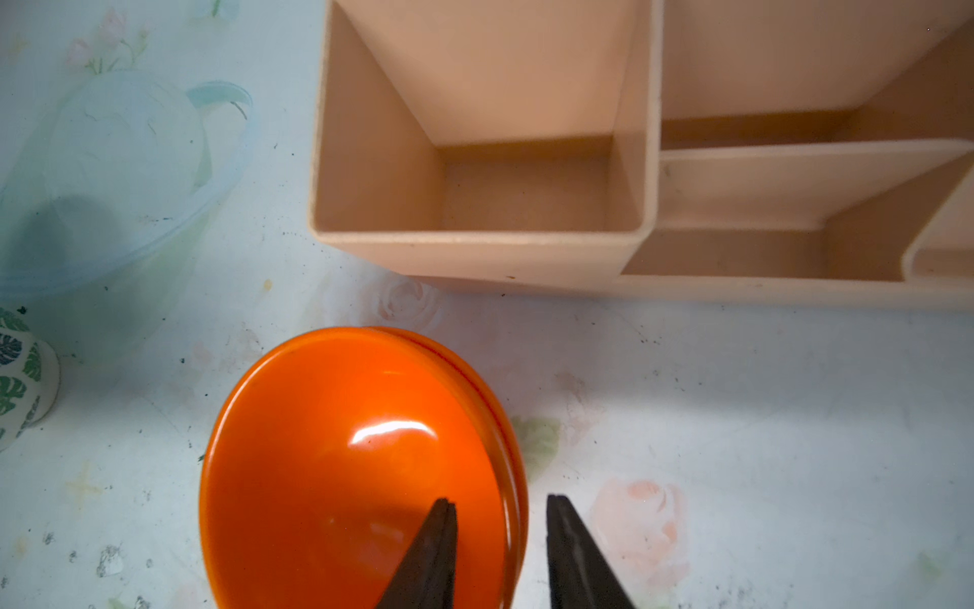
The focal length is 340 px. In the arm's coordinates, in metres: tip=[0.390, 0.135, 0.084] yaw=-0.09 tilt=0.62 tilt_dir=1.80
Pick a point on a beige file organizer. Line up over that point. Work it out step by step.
Beige file organizer: pixel (722, 150)
Where the gripper would land: (523, 441)
Offset right in the image ~ 0.067 m
Offset up in the image ~ 0.094 m
Image right, in the arm's axes = (cos(yaw), sin(yaw)) = (cos(-0.09), sin(-0.09)) = (0.996, -0.090)
Image up, in the arm's axes = (-sin(yaw), cos(yaw)) = (0.090, 0.996)
Move = offset right * image right + offset up * image up = 0.067 * (0.996, -0.090) + 0.094 * (0.090, 0.996) = (0.075, 0.088) m
Target = tip + move = (0.390, 0.135) + (0.075, 0.088) = (0.465, 0.223) m
Distance to move = sqrt(0.075**2 + 0.088**2) = 0.116 m
Lined up before moving (within 0.02 m)? 0.116 >= 0.02, so no
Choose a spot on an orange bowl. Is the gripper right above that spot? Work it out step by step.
Orange bowl: pixel (360, 426)
Where the gripper would land: (523, 441)
Offset right in the image ~ -0.056 m
Offset up in the image ~ 0.013 m
Image right, in the arm's axes = (cos(yaw), sin(yaw)) = (cos(-0.09), sin(-0.09)) = (0.996, -0.090)
Image up, in the arm's axes = (-sin(yaw), cos(yaw)) = (0.090, 0.996)
Move = offset right * image right + offset up * image up = -0.056 * (0.996, -0.090) + 0.013 * (0.090, 0.996) = (-0.055, 0.018) m
Target = tip + move = (0.390, 0.135) + (-0.055, 0.018) = (0.335, 0.153) m
Distance to move = sqrt((-0.055)**2 + 0.018**2) = 0.058 m
Lined up (within 0.02 m)? 0.058 >= 0.02, so no
